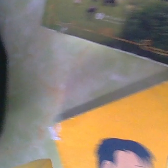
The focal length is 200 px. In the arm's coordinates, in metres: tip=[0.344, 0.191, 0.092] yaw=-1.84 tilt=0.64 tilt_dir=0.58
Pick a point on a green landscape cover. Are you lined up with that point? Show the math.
Green landscape cover: pixel (130, 18)
Where the gripper would land if lowered vertically: (152, 133)
Gap right in the picture ≈ -0.013 m
Gap up in the picture ≈ 0.084 m
Picture right, in the arm's axes = (cos(yaw), sin(yaw)) = (cos(-1.84), sin(-1.84)) = (-0.266, -0.964)
Picture up, in the arm's axes = (-sin(yaw), cos(yaw)) = (0.964, -0.266)
Move = gap right × picture right + gap up × picture up = -0.013 × (-0.266, -0.964) + 0.084 × (0.964, -0.266) = (0.084, -0.010) m
Goal = tip + move = (0.344, 0.191) + (0.084, -0.010) = (0.428, 0.181) m
Length of the move = √(0.084² + (-0.010)²) = 0.085 m
Lined up (within 0.02 m)? 0.085 ≥ 0.02, so no
